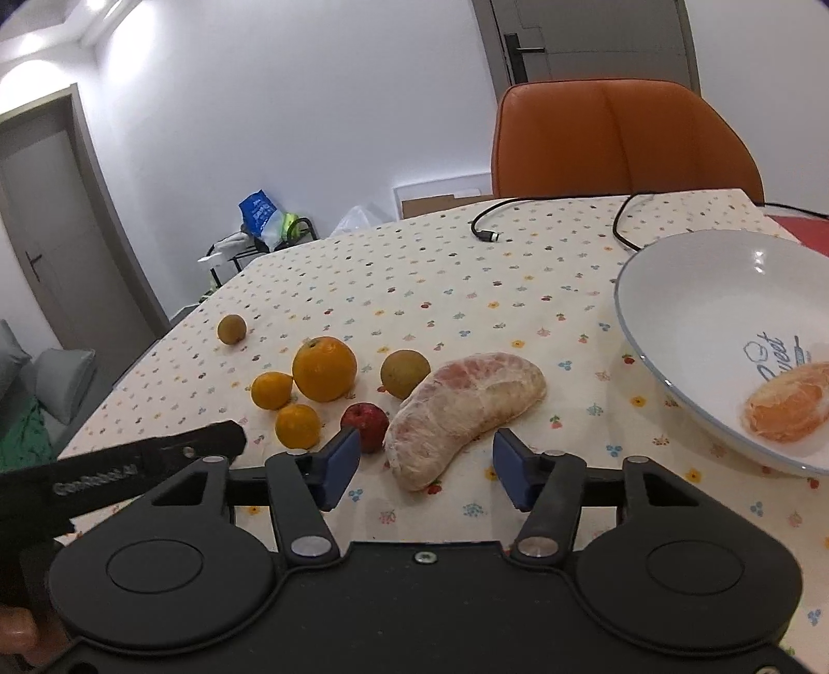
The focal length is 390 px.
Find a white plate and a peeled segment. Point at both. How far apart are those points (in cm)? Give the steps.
White plate: pixel (720, 310), depth: about 19.0 cm
Peeled segment: pixel (473, 394), depth: about 18.2 cm
Difference across the image: about 16.9 cm
Depth difference = 19.0 - 18.2 = 0.8 cm
Distance = sqrt(difference across the image^2 + depth difference^2) = sqrt(16.9^2 + 0.8^2) = 16.9 cm
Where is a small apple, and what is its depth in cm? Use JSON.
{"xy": [367, 417], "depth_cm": 18.2}
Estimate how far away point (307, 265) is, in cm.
44.6
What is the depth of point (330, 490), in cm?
9.6
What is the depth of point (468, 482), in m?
0.157
